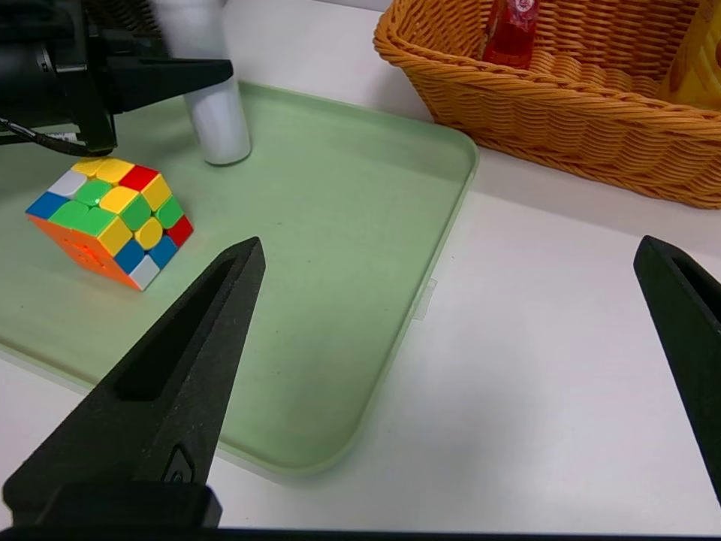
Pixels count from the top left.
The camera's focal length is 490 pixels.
The z-distance from the camera to the orange basket near [598, 135] is 29.8 cm.
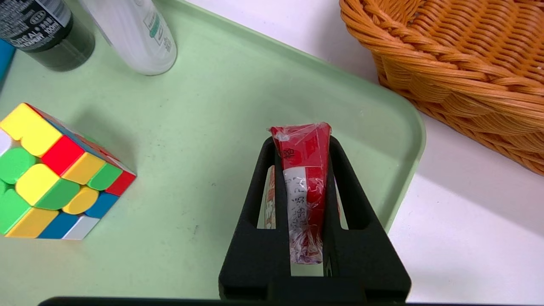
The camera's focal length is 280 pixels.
The z-distance from the camera to the red drink carton near [303, 170] is 10.8 cm.
